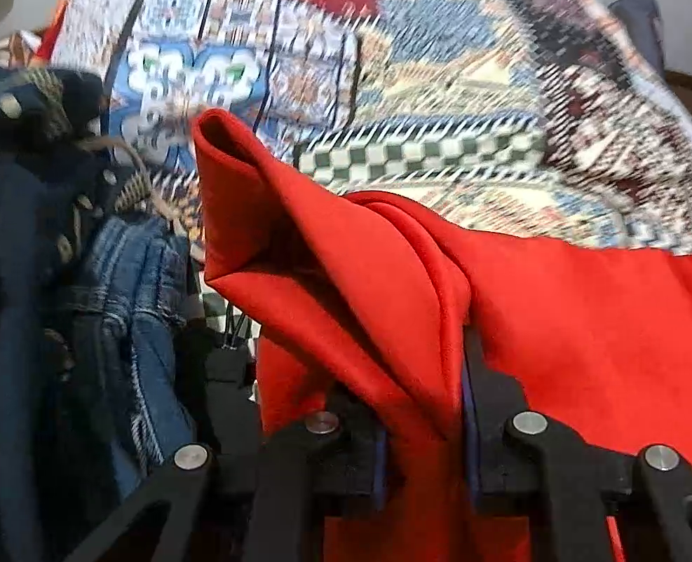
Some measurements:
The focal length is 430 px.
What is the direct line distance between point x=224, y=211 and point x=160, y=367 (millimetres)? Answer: 93
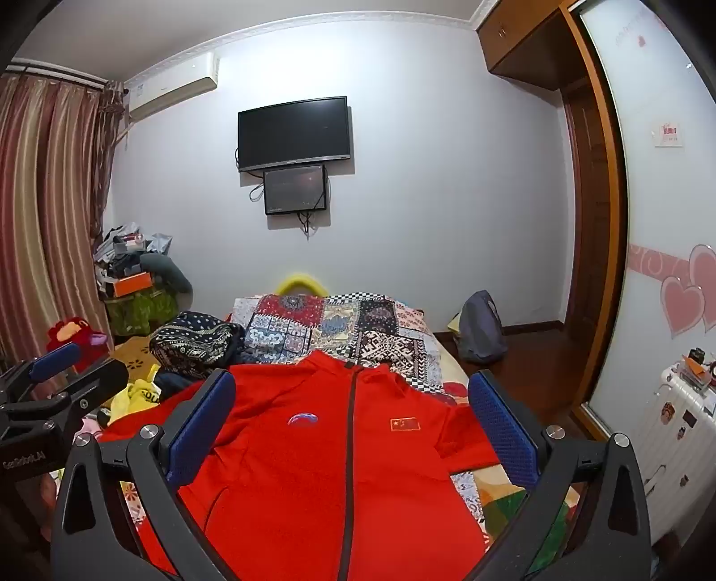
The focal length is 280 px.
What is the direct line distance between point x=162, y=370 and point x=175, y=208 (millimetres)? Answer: 1675
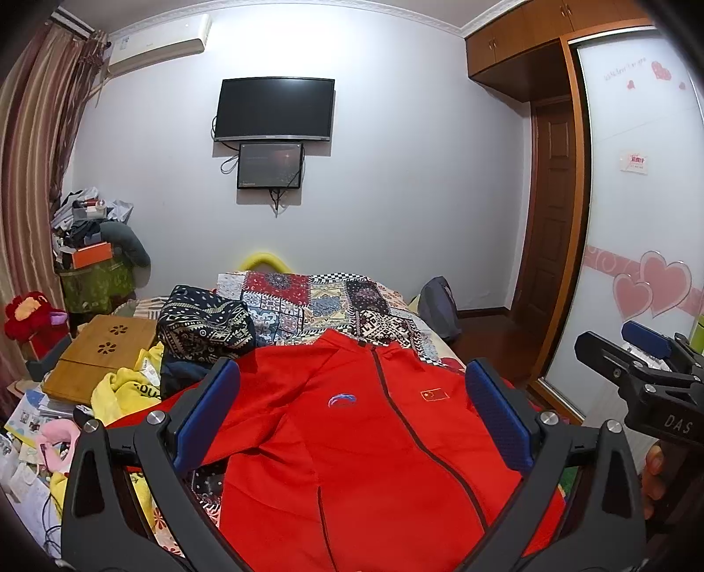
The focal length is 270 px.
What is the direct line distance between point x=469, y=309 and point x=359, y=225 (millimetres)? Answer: 1276
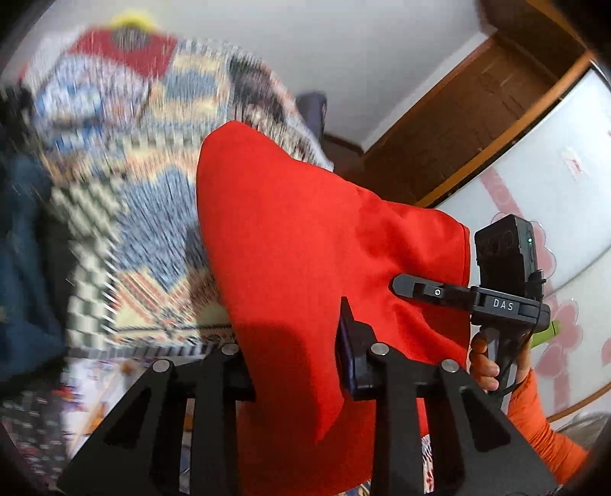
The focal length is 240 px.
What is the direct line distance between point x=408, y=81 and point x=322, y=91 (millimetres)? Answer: 812
